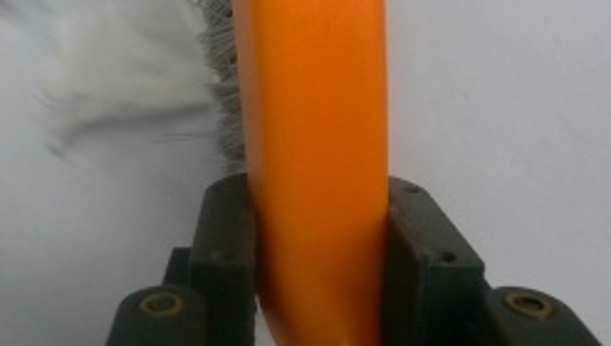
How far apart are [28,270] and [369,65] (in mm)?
119

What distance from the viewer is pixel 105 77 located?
0.530ft

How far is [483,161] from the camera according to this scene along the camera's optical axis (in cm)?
19.3

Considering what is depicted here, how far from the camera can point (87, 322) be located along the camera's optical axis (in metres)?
0.149

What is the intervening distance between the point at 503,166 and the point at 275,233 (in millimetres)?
130

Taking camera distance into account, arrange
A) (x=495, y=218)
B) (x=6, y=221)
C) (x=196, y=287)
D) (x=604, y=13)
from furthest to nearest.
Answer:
(x=604, y=13) > (x=495, y=218) > (x=6, y=221) > (x=196, y=287)

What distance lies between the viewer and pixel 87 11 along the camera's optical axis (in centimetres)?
16.6

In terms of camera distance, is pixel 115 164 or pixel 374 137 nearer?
pixel 374 137

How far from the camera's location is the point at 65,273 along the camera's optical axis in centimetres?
15.1

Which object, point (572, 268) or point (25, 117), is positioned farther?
point (572, 268)

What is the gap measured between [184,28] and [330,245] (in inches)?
4.34

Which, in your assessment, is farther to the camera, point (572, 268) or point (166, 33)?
point (572, 268)

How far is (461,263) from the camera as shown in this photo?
0.076 meters

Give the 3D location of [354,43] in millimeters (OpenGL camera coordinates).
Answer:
(7, 20, -83)

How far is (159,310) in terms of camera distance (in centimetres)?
7.0

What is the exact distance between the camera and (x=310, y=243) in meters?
0.087

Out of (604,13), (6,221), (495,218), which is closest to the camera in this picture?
(6,221)

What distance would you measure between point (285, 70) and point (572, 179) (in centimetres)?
15.4

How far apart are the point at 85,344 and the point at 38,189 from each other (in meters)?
0.048

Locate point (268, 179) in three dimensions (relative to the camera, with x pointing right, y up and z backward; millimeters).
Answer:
(-6, -1, -87)

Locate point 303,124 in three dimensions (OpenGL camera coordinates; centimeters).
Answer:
(-0.1, 0.7, -8.4)

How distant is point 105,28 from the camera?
0.164 meters

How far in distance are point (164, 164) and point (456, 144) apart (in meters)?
0.100
